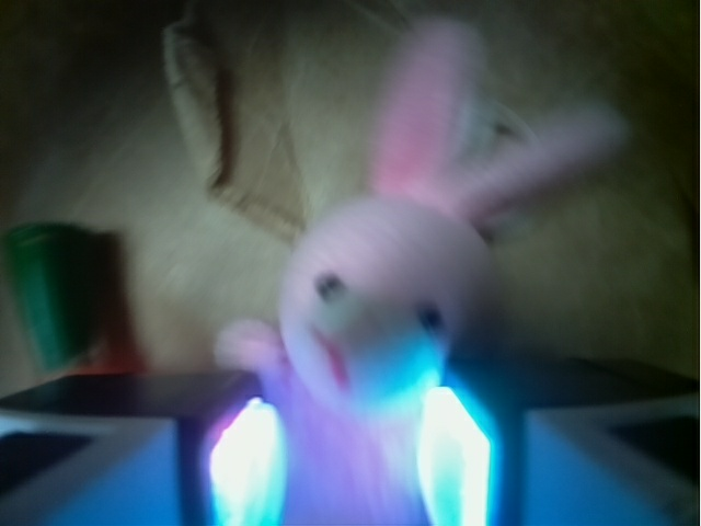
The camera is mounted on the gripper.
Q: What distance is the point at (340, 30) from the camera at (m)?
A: Approx. 0.075 m.
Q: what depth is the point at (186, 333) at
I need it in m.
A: Approx. 0.081 m.
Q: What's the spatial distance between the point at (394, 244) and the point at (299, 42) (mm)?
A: Approx. 48 mm.
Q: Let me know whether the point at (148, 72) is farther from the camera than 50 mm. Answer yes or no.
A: Yes.
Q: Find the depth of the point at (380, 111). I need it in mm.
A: Approx. 77 mm.
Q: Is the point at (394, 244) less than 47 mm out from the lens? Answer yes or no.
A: No.
